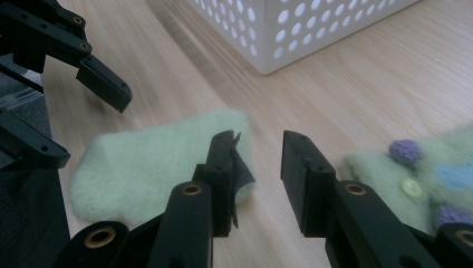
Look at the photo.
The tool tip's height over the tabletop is 5.3 centimetres.
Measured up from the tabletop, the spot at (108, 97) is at 2.3 centimetres.
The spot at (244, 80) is 0.0 centimetres above the tabletop.
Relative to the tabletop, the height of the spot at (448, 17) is 0.0 centimetres.
